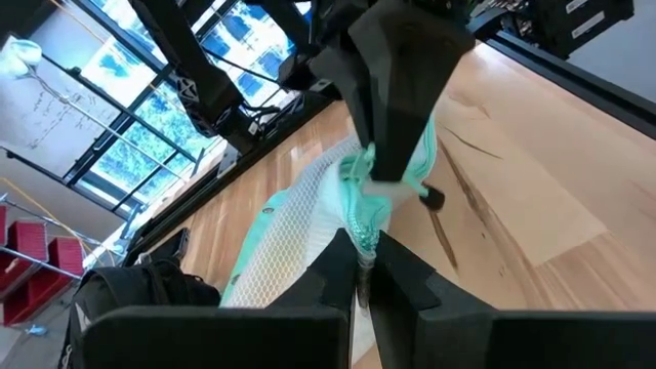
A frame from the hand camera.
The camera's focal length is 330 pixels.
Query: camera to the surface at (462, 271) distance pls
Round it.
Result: 9 in
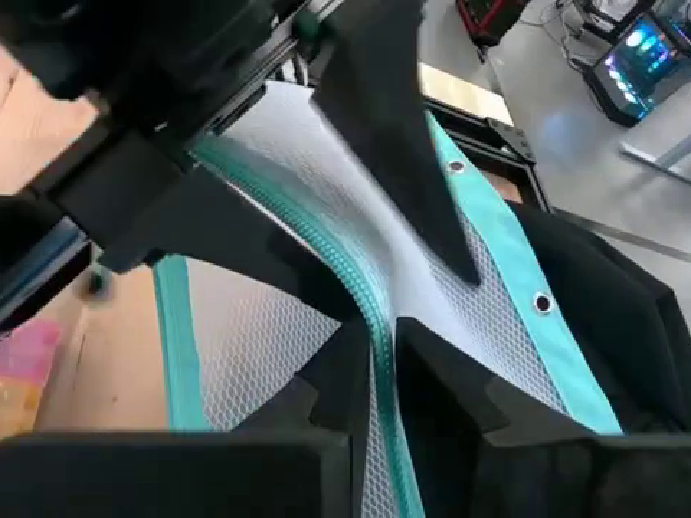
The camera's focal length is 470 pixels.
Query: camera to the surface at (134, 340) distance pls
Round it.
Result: 10 in
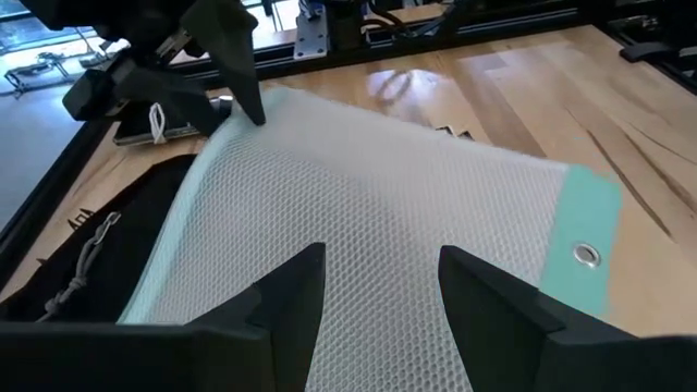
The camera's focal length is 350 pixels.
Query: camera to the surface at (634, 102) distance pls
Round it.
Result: 15 in
